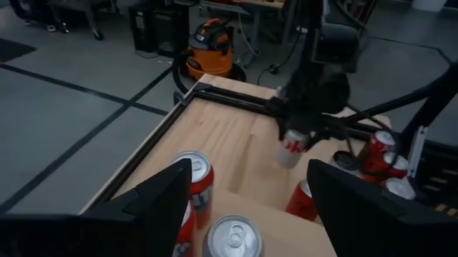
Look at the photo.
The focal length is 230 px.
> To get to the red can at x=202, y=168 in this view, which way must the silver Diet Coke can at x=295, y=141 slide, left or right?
left
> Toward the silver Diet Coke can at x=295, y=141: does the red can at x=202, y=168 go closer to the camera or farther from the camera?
farther
